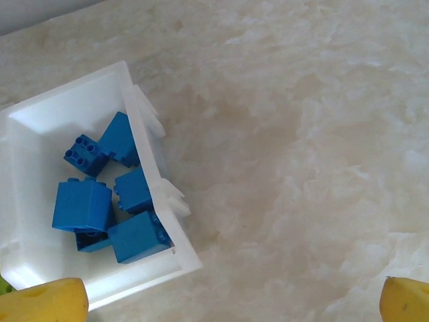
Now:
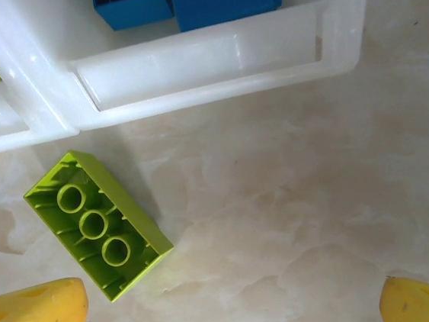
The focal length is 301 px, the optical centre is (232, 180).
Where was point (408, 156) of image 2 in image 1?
[250, 301]
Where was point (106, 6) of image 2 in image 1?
[83, 249]
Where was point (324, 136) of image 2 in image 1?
[204, 296]
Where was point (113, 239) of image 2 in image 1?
out of view
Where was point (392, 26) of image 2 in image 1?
[232, 230]
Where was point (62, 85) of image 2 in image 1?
hidden
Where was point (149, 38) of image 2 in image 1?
[108, 253]
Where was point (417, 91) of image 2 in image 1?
[250, 264]
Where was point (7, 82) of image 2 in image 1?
hidden
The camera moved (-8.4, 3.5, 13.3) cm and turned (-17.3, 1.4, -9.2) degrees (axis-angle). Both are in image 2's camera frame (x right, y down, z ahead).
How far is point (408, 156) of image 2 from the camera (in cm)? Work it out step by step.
Match in image 1: (250, 301)
Lens distortion: small
With the camera's turn undone = (250, 301) rotated by (17.3, -1.4, 9.2) degrees = (230, 205)
Shift in x = 230 − 408 = -178 px
Pixels from centre = 230 − 232 = -2 px
Depth = (focal length × move right − pixels from centre × move ahead) ÷ shift = (301 × (-8.4) − (-2) × 13.3) ÷ (-178) = (-2528.4 − (-26.6)) ÷ (-178) = -2501.8 ÷ (-178) = 14.1 cm
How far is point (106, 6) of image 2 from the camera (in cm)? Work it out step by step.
Match in image 1: (83, 249)
Lens distortion: small
With the camera's turn undone = (83, 249) rotated by (17.3, -1.4, 9.2) degrees = (74, 132)
Shift in y = 132 − 6 = 126 px
Pixels from centre = 132 − 180 = -48 px
Depth = (focal length × move down − pixels from centre × move ahead) ÷ shift = (301 × 3.5 − (-48) × 13.3) ÷ 126 = (1053.5 − (-638.4)) ÷ 126 = 1691.9 ÷ 126 = 13.4 cm
